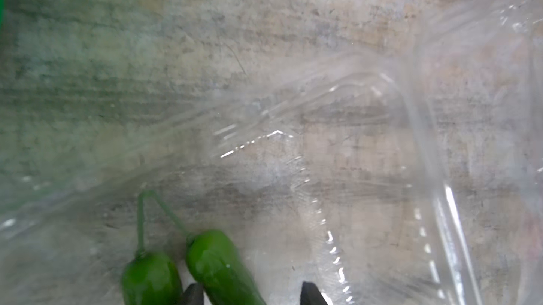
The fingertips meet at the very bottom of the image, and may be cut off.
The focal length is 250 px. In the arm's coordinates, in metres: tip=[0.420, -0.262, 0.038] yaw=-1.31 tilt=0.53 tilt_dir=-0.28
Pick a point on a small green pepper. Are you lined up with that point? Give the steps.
Small green pepper: at (215, 265)
Spot straight below the gripper: (252, 296)
Error right in the image ≈ -0.014 m
Error up in the image ≈ 0.011 m
Image right, in the arm's axes = (cos(yaw), sin(yaw)) = (cos(-1.31), sin(-1.31)) = (0.258, -0.966)
Image up, in the arm's axes = (-sin(yaw), cos(yaw)) = (0.966, 0.258)
Move = error right × image right + error up × image up = -0.014 × (0.258, -0.966) + 0.011 × (0.966, 0.258) = (0.007, 0.016) m
Target = tip + move = (0.420, -0.262) + (0.007, 0.016) = (0.427, -0.246) m
Distance to move = √(0.007² + 0.016²) = 0.017 m
Lined up (within 0.02 m)? 0.017 < 0.02, so yes
